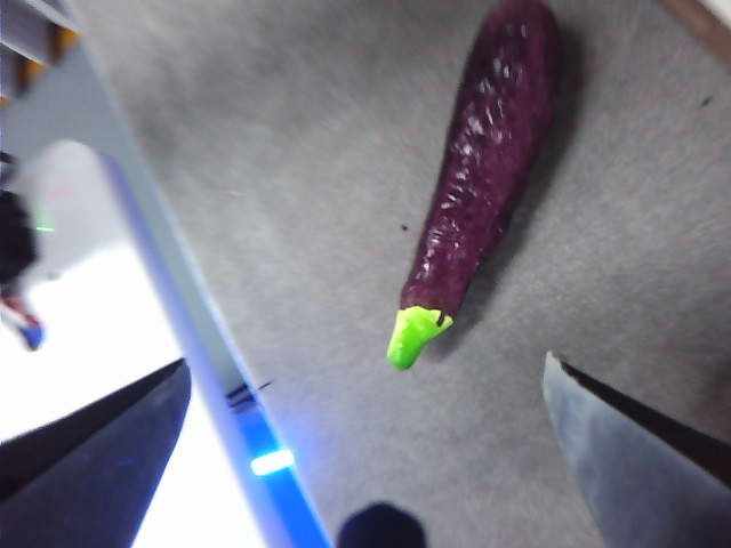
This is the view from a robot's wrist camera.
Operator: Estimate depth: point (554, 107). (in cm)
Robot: about 22.4 centimeters
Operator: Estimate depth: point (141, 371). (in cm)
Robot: about 29.8 centimeters
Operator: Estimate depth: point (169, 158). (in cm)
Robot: about 30.6 centimeters
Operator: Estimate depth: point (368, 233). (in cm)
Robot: about 26.3 centimeters
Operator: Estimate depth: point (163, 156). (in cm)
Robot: about 30.8 centimeters
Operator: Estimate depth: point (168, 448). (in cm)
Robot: about 11.5 centimeters
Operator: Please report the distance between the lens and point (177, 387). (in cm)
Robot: about 11.7 centimeters
